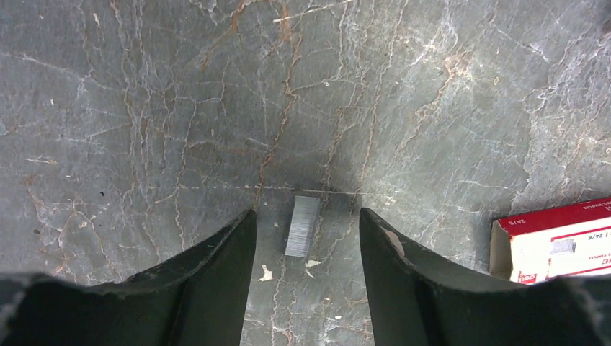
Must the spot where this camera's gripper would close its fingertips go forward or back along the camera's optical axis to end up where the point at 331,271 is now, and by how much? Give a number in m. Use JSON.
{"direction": "forward", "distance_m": 0.019}

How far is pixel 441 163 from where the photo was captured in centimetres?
14.8

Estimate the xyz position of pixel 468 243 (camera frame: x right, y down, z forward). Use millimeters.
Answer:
(85, 37, 167)

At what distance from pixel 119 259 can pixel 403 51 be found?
0.166 metres

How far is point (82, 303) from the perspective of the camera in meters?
0.038

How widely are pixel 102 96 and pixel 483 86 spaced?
0.160 m

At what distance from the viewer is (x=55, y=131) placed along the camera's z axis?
5.11 inches

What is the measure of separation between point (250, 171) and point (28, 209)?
10.4 cm

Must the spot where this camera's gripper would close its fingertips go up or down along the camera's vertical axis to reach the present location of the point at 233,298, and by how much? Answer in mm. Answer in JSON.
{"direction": "down", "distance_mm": 21}

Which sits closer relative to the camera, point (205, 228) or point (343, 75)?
point (343, 75)

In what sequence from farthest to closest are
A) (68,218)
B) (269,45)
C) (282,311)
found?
(282,311) > (68,218) > (269,45)

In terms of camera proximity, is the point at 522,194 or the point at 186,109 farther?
the point at 522,194

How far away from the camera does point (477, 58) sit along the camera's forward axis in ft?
0.427

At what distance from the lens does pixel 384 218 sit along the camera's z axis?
157mm

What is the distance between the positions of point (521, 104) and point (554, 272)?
0.295 feet

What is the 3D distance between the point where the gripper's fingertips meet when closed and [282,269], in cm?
3.8

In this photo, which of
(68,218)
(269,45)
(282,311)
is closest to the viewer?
(269,45)

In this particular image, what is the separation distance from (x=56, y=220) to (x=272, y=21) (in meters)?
0.135

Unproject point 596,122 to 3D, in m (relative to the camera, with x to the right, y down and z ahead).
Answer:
(0.134, -0.024, 0.145)

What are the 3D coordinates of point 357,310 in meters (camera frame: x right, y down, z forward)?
(0.027, 0.079, 0.180)

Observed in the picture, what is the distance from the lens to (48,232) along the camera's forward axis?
5.81 inches

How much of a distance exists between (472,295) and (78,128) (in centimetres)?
15.3

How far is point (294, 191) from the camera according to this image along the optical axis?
148mm

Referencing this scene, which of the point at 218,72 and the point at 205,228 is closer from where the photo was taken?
the point at 218,72

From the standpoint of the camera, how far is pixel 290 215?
15.4 centimetres

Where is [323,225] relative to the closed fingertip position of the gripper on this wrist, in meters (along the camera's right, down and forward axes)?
(0.009, 0.007, 0.007)

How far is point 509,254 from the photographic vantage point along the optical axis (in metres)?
0.153
